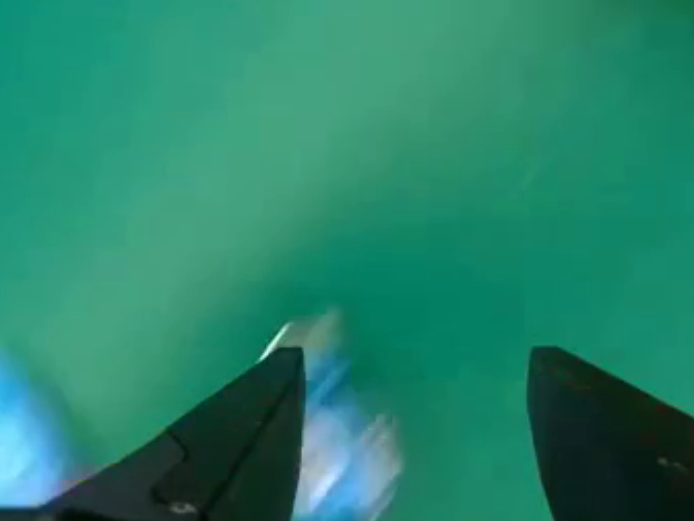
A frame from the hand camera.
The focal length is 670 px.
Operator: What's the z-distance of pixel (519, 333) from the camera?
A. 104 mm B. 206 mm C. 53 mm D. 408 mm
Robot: B
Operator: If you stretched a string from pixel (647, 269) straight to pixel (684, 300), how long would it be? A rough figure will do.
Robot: 15 mm
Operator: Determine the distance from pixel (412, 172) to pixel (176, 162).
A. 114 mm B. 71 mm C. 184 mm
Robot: B
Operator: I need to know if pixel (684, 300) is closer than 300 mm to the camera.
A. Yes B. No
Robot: A
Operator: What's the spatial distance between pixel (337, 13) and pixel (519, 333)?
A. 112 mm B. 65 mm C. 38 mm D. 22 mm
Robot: A
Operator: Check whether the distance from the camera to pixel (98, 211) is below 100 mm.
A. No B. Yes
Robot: A
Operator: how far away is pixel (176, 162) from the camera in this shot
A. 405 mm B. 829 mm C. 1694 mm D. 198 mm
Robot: D
